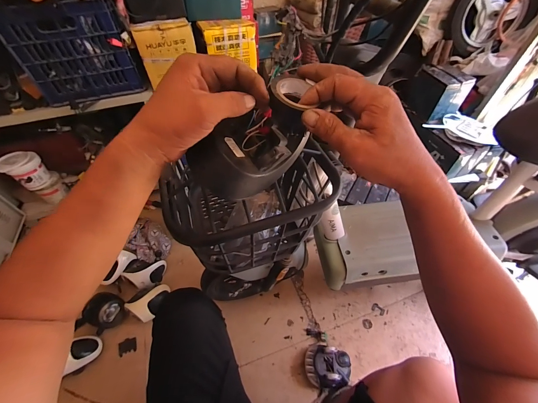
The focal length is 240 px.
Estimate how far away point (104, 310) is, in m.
0.868
